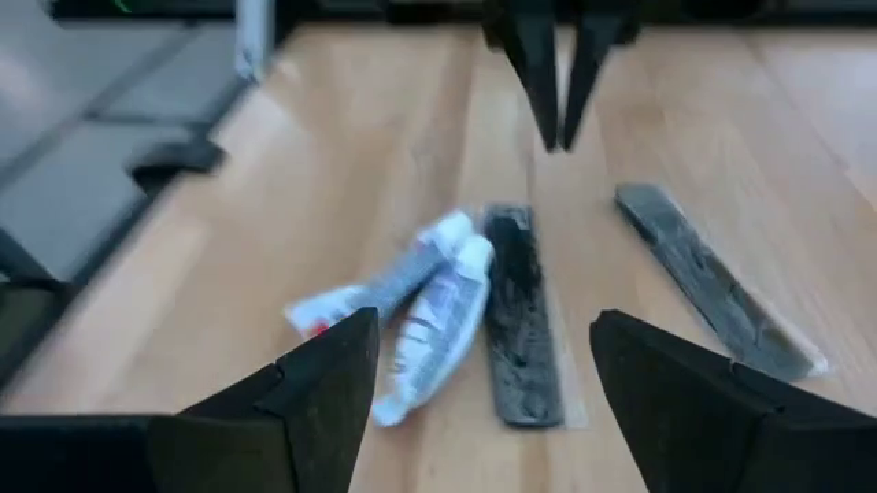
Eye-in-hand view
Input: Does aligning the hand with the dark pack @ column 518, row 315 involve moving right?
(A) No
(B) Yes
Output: B
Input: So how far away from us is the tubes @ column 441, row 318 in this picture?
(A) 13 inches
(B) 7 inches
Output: B
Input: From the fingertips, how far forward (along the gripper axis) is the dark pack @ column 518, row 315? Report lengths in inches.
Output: 4 inches.
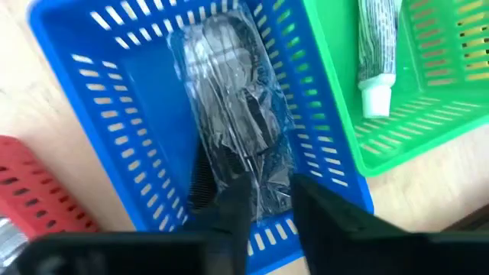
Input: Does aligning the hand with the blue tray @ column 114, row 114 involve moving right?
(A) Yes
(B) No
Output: B
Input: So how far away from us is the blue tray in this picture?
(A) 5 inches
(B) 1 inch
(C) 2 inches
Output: A
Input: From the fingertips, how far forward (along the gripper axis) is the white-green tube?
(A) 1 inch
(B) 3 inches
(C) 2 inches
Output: B
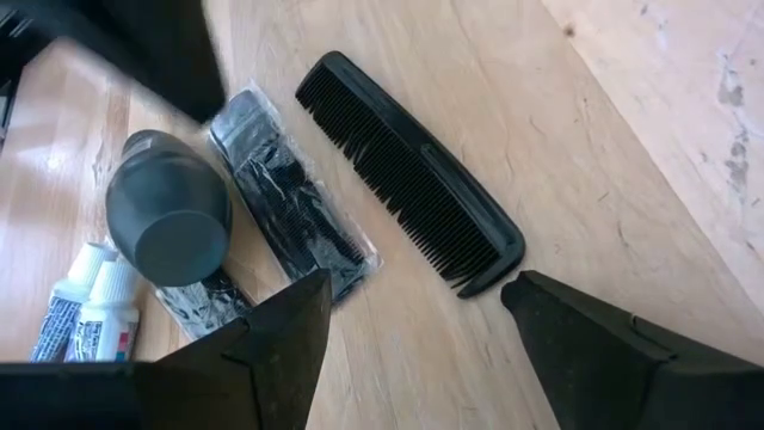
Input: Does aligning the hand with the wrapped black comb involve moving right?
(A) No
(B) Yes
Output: A
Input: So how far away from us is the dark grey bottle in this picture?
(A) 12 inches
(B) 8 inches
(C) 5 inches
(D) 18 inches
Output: C
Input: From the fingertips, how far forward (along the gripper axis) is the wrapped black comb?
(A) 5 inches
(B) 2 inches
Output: B
